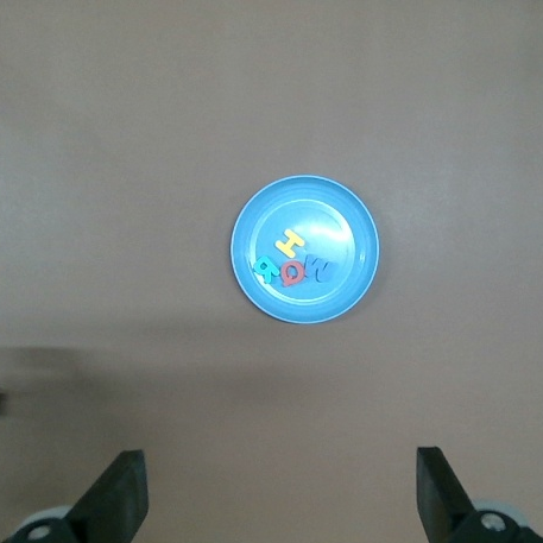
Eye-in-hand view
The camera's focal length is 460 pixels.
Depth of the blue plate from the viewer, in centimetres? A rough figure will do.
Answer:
62
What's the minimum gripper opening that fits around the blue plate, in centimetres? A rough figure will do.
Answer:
20
